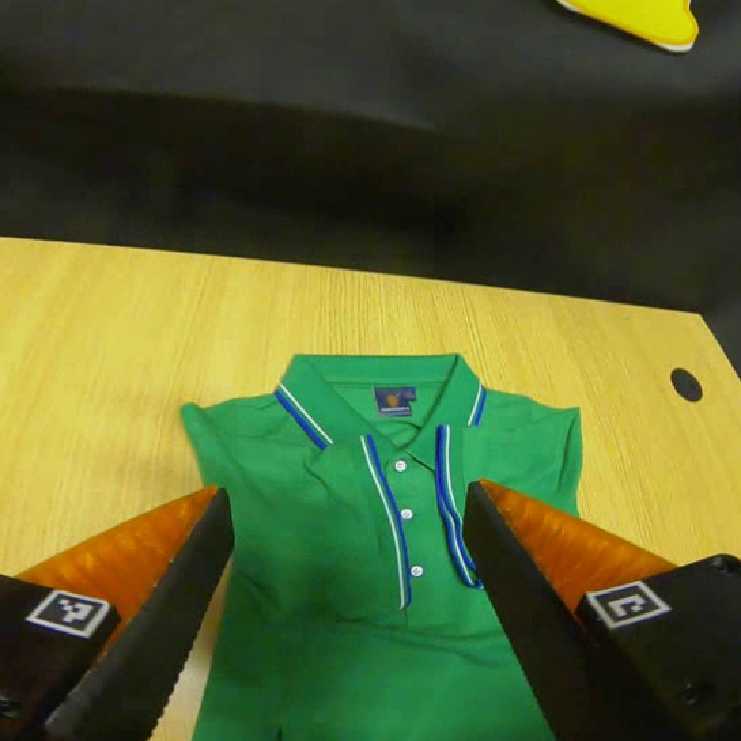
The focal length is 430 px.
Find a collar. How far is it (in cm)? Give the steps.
Location: (335, 426)
Edge pixels: (288, 411), (480, 411)
Apparent span = 480 - 288 = 192 px
Actual span: about 14.1 cm
Distance = focal length * actual span / apparent span = 430 * 14.1 / 192 = 31.6 cm
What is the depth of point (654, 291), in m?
0.46
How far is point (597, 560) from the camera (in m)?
0.09
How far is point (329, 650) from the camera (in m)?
0.19
